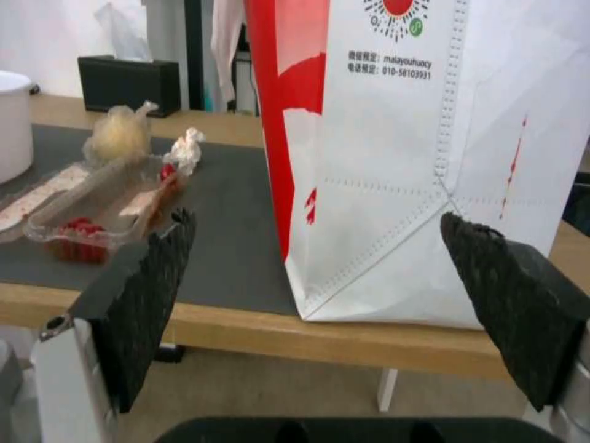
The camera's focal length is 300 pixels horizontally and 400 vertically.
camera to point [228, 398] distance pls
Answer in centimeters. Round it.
Roughly 115 cm.
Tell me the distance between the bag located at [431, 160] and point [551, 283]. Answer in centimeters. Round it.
Roughly 15 cm.
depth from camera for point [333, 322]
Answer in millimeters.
Roughly 260 mm.
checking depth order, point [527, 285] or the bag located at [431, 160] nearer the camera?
Point [527, 285].
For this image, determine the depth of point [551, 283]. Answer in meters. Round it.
Roughly 0.08 m.
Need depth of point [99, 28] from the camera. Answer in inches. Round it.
Roughly 34 in.
